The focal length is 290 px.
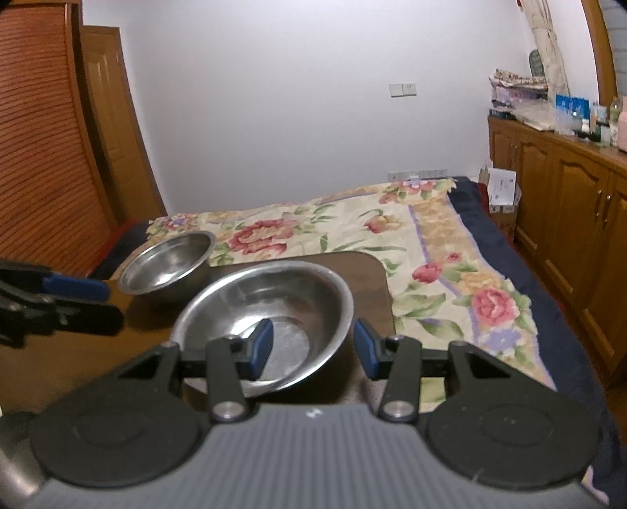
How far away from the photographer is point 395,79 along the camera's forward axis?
1.561 metres

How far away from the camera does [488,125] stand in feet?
5.180

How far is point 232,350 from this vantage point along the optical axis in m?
0.101

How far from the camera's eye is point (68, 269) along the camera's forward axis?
85.2 cm

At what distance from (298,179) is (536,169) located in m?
1.546

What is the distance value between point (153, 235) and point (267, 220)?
0.571 m

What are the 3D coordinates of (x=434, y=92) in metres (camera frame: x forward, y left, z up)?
(1.561, -0.777, 1.068)

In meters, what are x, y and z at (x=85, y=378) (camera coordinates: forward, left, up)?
(0.207, 0.237, -0.126)

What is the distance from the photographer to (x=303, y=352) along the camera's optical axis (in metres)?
0.194

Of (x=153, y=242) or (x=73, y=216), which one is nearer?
(x=73, y=216)

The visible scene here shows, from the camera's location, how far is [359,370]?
184mm

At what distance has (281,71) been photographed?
1.612m

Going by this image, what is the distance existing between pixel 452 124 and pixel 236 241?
1586 millimetres

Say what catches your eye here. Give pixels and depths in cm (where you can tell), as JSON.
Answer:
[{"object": "floral cover", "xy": [412, 255], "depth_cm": 77.5}, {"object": "deep bowl", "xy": [167, 268], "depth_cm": 34.6}, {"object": "shallow bowl", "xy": [267, 313]}]

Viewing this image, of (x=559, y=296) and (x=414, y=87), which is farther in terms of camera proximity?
(x=414, y=87)

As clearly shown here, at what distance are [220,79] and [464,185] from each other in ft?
5.545

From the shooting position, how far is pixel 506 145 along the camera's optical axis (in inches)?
54.83
